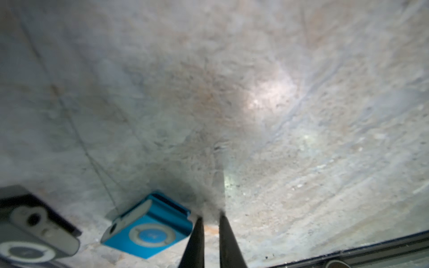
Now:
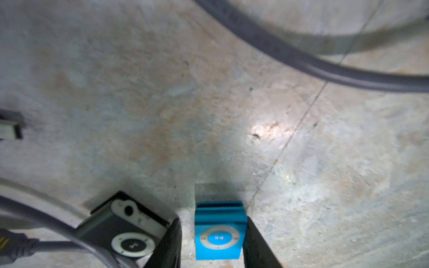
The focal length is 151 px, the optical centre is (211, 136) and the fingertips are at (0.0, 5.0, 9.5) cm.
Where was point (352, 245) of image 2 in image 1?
[301, 192]
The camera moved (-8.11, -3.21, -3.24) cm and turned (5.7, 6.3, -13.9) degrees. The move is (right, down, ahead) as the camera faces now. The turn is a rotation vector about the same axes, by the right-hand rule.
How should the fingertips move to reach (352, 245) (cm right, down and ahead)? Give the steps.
Match in image 1: (301, 192)
Lens distortion: small
With the camera's turn undone = (301, 192) rotated by (-5.7, -6.3, 13.9) degrees = (266, 224)
Parallax in x = 266 - 352 = -86 px
Pixels from centre = 266 - 211 = 55 px
Depth = (focal length × move right - pixels from centre × move ahead) / parallax = (151 × (-8.11) - 55 × (-3.24)) / (-86) = (-1224.61 - (-178.2)) / (-86) = -1046.41 / (-86) = 12.2 cm
Right of the camera ≈ 11.5 cm
Down from the camera ≈ 8.3 cm
Offset = (right, down, depth) - fingertips = (11.5, 8.3, 12.2) - (0.0, 5.0, 9.5) = (11.5, 3.3, 2.7) cm
Would closing now pinch that exact spot? no
